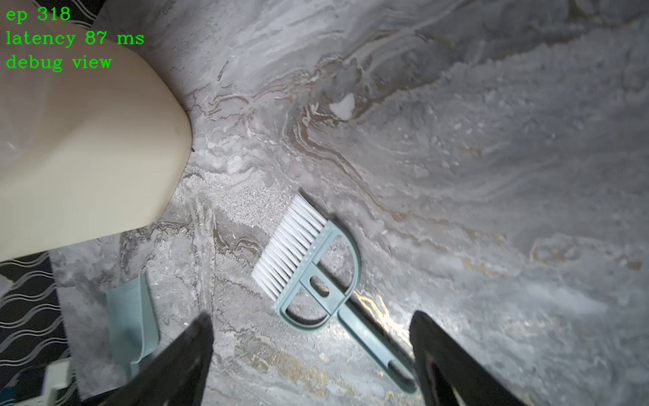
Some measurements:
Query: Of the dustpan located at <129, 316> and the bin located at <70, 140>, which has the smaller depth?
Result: The bin
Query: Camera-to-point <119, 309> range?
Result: About 405 millimeters
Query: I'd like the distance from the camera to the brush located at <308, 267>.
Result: About 207 millimeters
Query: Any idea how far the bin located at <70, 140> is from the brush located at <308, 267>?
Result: About 209 millimeters
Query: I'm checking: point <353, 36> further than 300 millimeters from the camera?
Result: No
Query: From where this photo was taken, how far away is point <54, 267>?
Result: About 558 millimeters
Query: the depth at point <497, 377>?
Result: About 149 millimeters
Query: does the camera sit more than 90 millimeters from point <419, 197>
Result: Yes
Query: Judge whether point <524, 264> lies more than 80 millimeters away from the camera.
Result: Yes
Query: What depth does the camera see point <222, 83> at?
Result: About 243 millimeters
